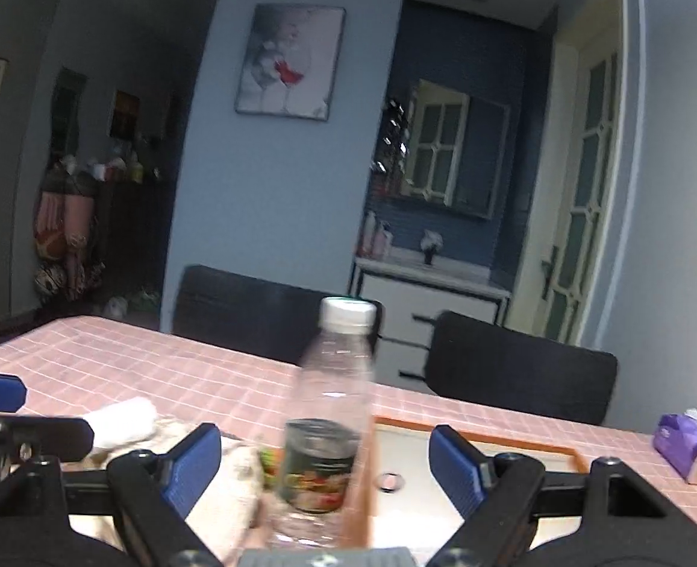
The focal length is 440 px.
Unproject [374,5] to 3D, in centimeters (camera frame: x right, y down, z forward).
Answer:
(13.9, -134.6, 188.4)

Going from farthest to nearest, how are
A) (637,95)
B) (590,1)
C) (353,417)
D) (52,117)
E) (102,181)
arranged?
1. (102,181)
2. (52,117)
3. (590,1)
4. (637,95)
5. (353,417)

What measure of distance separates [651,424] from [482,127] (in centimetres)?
202.1

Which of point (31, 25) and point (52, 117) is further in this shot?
point (52, 117)

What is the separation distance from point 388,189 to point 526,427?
1.97 meters

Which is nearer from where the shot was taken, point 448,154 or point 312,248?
point 312,248

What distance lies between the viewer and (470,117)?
244.2cm

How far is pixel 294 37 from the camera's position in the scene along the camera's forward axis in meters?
1.91

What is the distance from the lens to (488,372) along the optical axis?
851 mm

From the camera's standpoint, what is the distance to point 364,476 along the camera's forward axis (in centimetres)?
31.4

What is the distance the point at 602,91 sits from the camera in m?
1.57

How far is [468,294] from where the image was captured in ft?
6.98

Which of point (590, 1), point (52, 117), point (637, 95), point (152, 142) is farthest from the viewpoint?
point (152, 142)

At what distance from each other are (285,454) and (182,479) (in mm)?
236

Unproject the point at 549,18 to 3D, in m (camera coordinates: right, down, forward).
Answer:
(1.109, -1.473, 1.994)

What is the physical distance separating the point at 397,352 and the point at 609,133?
1.41 meters

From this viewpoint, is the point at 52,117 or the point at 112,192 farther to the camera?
the point at 112,192

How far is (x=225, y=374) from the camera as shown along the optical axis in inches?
26.99

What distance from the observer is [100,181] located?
2.74m

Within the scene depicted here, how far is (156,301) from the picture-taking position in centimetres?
334.9

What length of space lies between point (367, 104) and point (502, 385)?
5.034ft

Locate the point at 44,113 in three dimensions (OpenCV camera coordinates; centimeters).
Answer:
(-187.2, -111.9, 222.2)

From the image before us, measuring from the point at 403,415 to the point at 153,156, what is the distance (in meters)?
3.73
